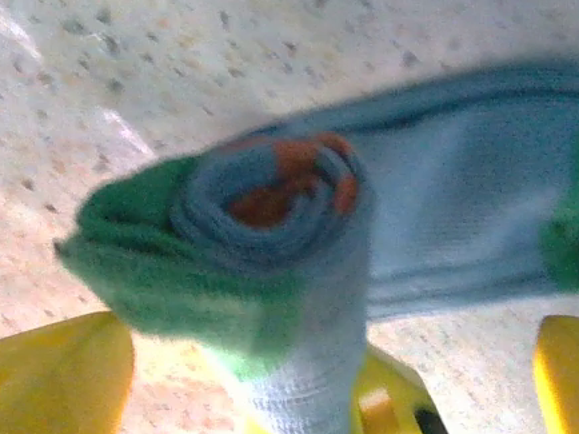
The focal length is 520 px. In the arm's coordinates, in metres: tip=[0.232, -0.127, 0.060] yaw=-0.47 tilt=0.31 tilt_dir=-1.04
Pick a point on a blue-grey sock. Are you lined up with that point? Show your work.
Blue-grey sock: pixel (484, 192)
Where the gripper would land: (323, 315)
Gap right in the picture ≈ 0.057 m
Gap up in the picture ≈ -0.016 m, after correcting for the viewing angle (in raw pixels, the point is above the landing spot)
Picture right, in the arm's axes = (cos(yaw), sin(yaw)) = (cos(-0.47), sin(-0.47)) = (0.892, -0.453)
Picture up, in the arm's axes = (-sin(yaw), cos(yaw)) = (0.453, 0.892)
Move = gap right × picture right + gap up × picture up = 0.057 × (0.892, -0.453) + (-0.016) × (0.453, 0.892) = (0.044, -0.040) m
Target = tip + move = (0.232, -0.127) + (0.044, -0.040) = (0.276, -0.167) m
Length of the move = √(0.044² + (-0.040)²) = 0.059 m
Lined up (within 0.02 m)? 0.059 ≥ 0.02, so no
